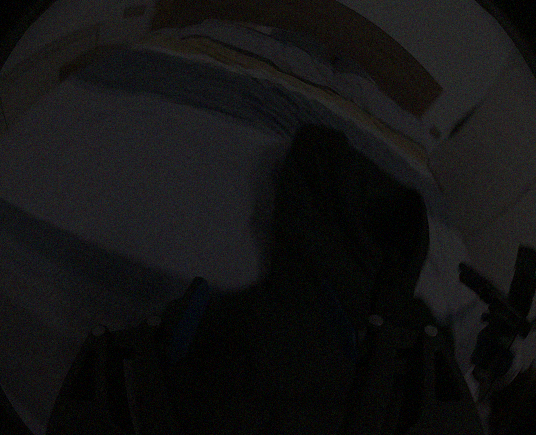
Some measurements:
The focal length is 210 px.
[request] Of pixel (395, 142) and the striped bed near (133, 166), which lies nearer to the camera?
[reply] It's the striped bed near (133, 166).
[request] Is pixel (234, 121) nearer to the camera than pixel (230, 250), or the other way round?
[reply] It looks like pixel (230, 250) is nearer.
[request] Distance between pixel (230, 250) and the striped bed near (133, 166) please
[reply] Looks like 6.8 inches.
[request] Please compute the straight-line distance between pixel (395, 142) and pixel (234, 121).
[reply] The distance is about 31.0 inches.
